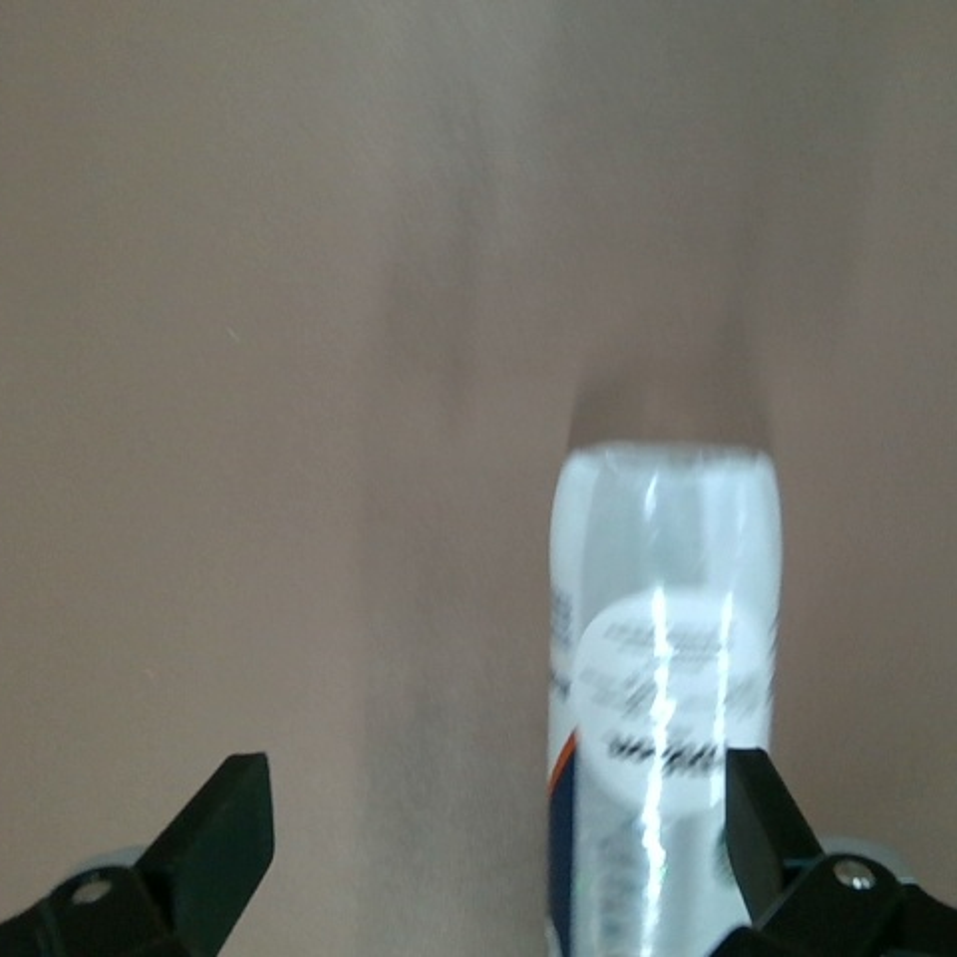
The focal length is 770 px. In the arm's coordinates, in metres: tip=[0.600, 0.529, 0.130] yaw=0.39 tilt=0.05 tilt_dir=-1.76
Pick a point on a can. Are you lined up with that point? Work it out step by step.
Can: at (664, 658)
Where the gripper would land: (525, 584)
Offset right in the image ≈ 0.044 m
Offset up in the image ≈ -0.003 m
Image right, in the arm's axes = (cos(yaw), sin(yaw)) = (cos(0.39), sin(0.39)) = (0.925, 0.380)
Image up, in the arm's axes = (-sin(yaw), cos(yaw)) = (-0.380, 0.925)
Move = offset right × image right + offset up × image up = 0.044 × (0.925, 0.380) + (-0.003) × (-0.380, 0.925) = (0.042, 0.014) m
Goal = tip + move = (0.600, 0.529) + (0.042, 0.014) = (0.642, 0.543) m
Distance to move = √(0.042² + 0.014²) = 0.044 m
Lined up (within 0.02 m)? 0.044 ≥ 0.02, so no
